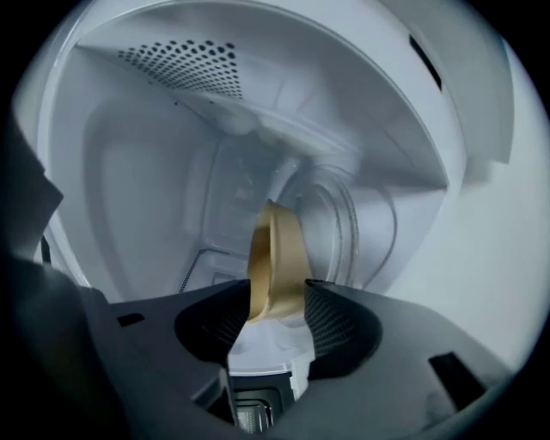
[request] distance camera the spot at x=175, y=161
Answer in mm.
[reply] It's about 284 mm away.
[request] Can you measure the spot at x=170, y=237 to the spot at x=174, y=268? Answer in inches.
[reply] Roughly 5.8 in in a straight line.
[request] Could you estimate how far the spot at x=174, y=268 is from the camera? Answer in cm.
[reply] Estimated at 41.9 cm.
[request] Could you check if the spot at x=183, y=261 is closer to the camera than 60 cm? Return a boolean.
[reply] True
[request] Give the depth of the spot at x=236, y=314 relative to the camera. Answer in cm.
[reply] Somewhere near 7.2 cm.
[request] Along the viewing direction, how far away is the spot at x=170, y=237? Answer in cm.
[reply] Its depth is about 37.1 cm.
